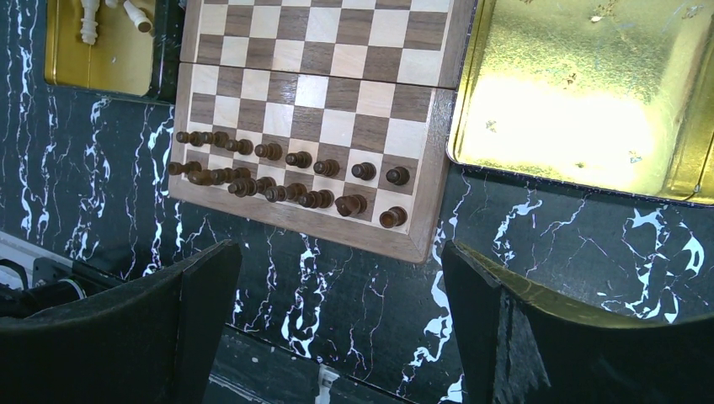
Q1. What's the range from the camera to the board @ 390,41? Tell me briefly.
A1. 0.299 m from the camera.

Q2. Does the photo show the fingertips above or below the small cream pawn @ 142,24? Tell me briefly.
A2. In the photo, the fingertips are below the small cream pawn @ 142,24.

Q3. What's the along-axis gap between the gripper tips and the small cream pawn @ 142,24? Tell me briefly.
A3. 0.340 m along the approach axis.

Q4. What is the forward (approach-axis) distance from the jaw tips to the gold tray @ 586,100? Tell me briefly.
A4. Around 0.149 m to go.

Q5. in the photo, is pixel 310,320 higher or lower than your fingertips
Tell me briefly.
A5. Pixel 310,320 is lower in the photo.

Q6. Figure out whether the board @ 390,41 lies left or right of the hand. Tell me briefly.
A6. Right, that's it.

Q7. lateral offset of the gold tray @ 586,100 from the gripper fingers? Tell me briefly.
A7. For the gold tray @ 586,100: 0.181 m right.

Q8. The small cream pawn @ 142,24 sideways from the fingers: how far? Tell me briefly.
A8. About 0.231 m left, I think.

